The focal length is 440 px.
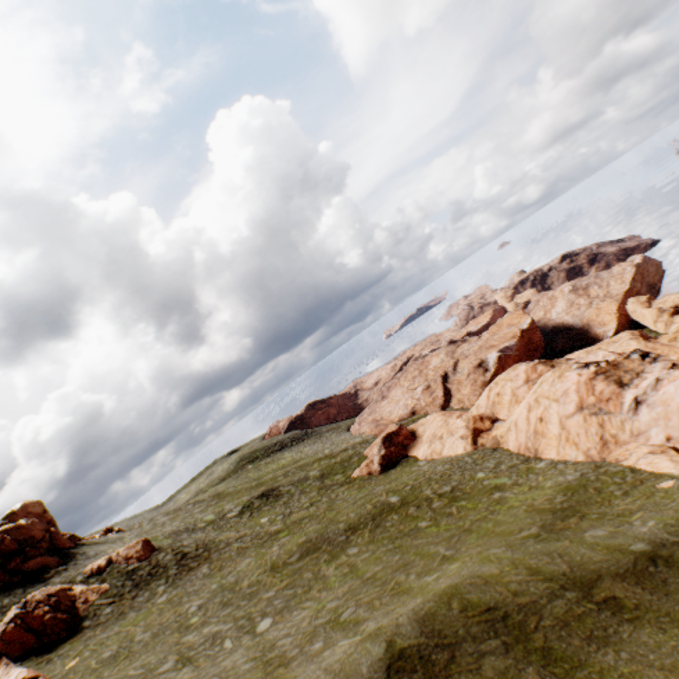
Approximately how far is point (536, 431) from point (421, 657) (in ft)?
86.3

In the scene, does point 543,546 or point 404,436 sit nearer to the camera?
point 543,546

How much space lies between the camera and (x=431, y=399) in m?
72.7

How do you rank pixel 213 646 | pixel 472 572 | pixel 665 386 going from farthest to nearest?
pixel 665 386, pixel 213 646, pixel 472 572

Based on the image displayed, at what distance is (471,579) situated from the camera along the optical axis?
1730 centimetres

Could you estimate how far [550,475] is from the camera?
102 feet

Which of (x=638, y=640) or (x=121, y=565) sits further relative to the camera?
(x=121, y=565)

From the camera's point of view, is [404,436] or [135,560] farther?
[404,436]

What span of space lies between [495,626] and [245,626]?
598 inches

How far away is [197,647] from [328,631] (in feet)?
29.5

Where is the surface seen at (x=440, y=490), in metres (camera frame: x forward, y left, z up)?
(35.45, -7.89, -11.69)

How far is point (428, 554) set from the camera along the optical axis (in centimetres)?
2523

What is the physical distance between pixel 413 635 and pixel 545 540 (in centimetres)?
916

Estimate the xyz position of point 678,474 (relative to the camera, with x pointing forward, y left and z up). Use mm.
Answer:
(24840, -18461, -7285)

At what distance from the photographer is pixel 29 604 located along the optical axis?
3294cm

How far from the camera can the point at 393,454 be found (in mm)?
53769

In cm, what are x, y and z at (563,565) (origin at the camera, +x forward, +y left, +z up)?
(1765, -855, -861)

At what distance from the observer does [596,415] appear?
32.2m

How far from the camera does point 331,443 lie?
77065 mm

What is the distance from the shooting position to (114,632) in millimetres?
30455

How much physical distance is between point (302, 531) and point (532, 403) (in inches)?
855

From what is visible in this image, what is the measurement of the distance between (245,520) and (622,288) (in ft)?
239

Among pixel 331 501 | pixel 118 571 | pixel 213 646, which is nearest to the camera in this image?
pixel 213 646
